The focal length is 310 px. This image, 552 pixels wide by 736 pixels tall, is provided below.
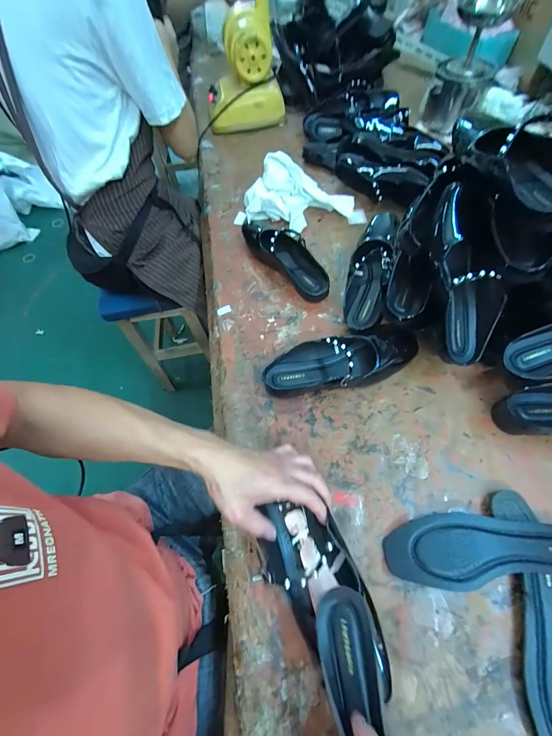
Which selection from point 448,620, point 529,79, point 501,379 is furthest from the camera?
point 529,79

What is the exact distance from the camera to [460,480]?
412mm

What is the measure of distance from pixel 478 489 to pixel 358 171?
68.7cm

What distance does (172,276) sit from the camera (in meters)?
0.699

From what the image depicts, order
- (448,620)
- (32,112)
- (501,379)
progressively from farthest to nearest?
(32,112)
(501,379)
(448,620)

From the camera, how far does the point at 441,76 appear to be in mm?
759

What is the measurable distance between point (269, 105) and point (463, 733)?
1.221 metres

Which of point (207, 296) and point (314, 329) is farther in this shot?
point (207, 296)

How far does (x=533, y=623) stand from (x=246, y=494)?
340 mm

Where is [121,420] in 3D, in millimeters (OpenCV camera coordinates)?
(-175, 60, 347)

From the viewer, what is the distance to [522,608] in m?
0.341

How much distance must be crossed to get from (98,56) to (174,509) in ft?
2.425

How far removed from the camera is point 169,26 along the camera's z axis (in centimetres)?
76.8

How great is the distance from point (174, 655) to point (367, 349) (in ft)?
1.548

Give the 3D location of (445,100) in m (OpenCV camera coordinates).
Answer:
(0.436, -0.689, 0.789)

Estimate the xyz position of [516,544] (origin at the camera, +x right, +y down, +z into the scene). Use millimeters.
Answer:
(281, 206, 358)

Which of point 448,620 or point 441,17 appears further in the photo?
point 441,17

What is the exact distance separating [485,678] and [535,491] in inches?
8.54

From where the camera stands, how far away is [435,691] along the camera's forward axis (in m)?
0.315

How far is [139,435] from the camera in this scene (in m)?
0.343

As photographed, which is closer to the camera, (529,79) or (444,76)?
(444,76)

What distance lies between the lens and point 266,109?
85.2 cm

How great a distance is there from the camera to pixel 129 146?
1.932 ft
